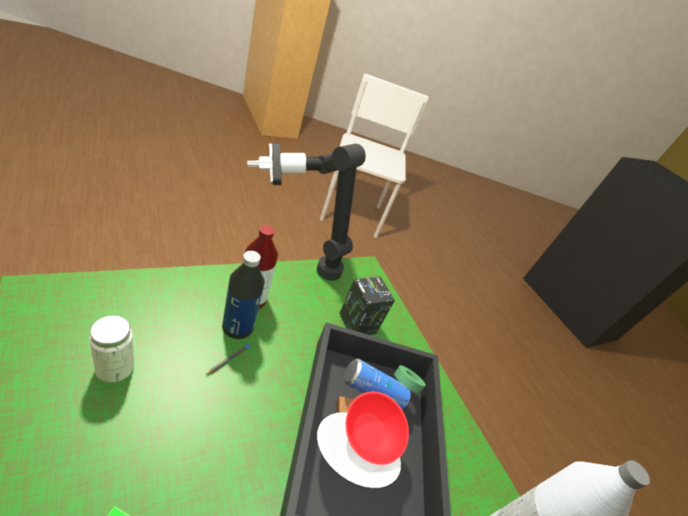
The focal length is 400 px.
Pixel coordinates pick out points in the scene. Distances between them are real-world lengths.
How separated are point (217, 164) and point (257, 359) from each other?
2.244 m

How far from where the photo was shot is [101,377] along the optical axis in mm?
697

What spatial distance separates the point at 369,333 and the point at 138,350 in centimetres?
49.5

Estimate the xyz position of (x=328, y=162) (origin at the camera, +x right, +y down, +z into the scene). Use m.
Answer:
(-0.040, -0.256, 1.076)

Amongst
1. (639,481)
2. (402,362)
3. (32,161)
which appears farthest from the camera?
(32,161)

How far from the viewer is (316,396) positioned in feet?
2.371

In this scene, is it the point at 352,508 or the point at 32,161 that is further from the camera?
the point at 32,161

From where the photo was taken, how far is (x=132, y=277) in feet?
2.920

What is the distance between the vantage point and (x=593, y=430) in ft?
6.580

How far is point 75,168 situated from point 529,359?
281.5cm

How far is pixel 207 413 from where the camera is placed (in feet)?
2.361

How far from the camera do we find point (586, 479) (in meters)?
0.549

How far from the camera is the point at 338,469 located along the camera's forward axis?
635 mm

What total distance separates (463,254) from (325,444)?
2.386m

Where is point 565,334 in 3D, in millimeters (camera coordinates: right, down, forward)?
(1392, 484, 2514)

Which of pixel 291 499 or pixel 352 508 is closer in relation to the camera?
pixel 291 499

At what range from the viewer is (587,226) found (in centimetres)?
242.6

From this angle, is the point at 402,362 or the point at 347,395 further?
the point at 402,362

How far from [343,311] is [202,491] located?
471 millimetres

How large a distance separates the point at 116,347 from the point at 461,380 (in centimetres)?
171.0

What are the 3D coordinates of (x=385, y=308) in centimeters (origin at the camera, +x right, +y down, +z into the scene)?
(9.5, 11.4, 90.9)

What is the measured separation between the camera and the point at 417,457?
77.2 cm

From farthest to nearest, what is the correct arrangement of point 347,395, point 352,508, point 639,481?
point 347,395
point 352,508
point 639,481
